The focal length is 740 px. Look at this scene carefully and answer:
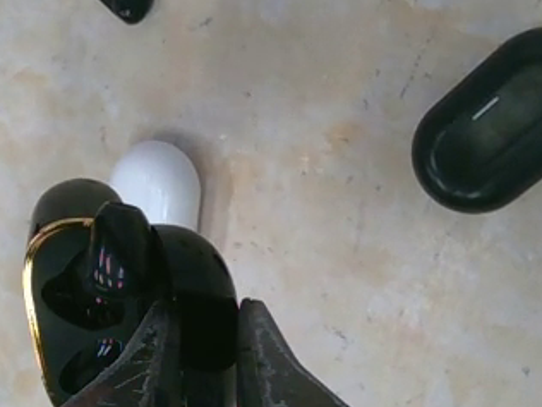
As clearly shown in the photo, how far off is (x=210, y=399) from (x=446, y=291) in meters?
0.151

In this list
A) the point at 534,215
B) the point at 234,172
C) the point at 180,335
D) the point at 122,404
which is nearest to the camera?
the point at 122,404

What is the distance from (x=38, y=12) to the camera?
1.086 ft

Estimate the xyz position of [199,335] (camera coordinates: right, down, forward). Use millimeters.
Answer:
(-13, 24, 133)

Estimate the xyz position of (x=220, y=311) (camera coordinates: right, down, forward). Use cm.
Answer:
(-0.9, 2.0, 13.5)

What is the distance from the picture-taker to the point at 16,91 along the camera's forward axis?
344 millimetres

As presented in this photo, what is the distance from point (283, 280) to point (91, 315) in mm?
165

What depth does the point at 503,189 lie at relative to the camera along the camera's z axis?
0.235 metres

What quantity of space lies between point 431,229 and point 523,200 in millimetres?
33

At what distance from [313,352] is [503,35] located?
0.455 ft

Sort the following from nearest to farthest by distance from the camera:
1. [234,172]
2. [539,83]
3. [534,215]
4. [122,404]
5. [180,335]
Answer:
[122,404] < [180,335] < [539,83] < [534,215] < [234,172]

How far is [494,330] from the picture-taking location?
26.4 centimetres

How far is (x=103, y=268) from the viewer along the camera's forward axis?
0.132 m

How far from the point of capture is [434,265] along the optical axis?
27.0 centimetres

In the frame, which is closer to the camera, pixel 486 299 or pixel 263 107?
pixel 486 299

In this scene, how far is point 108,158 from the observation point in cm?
32.7

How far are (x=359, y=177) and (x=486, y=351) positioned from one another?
7.7cm

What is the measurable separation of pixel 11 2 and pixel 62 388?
23.8 cm

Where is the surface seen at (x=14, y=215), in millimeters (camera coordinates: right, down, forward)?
(-126, 6, 358)

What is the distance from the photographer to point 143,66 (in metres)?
0.311

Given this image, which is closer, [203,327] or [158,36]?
[203,327]

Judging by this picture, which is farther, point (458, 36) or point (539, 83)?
point (458, 36)

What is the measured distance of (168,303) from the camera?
0.439 ft
